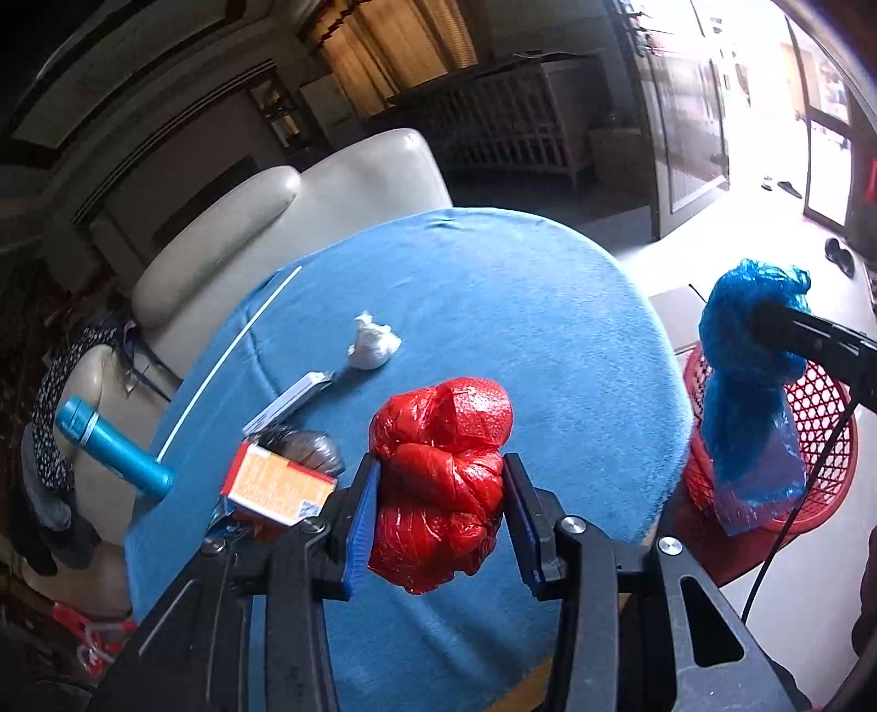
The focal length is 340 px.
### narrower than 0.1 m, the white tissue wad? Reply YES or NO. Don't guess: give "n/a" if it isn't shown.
YES.

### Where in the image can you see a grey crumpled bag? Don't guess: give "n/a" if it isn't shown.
(x=306, y=447)

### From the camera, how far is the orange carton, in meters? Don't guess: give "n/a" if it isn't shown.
0.222

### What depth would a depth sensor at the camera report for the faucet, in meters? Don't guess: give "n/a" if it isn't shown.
n/a

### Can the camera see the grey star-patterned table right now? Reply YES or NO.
NO.

